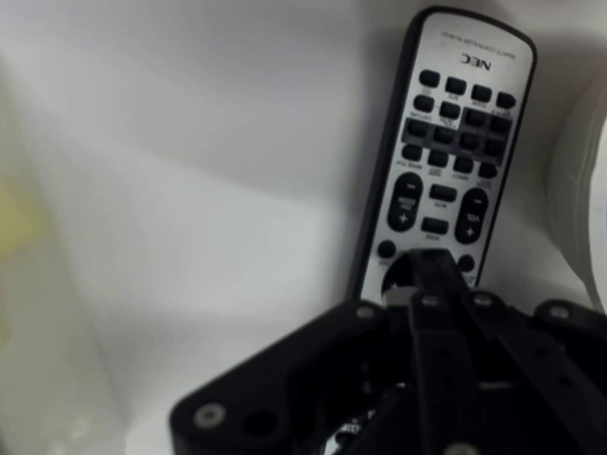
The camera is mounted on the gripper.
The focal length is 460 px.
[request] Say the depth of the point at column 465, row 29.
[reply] 15.7cm
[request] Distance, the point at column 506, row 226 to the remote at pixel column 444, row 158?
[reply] 5.6cm
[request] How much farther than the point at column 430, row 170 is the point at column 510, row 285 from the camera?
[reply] 3.7cm
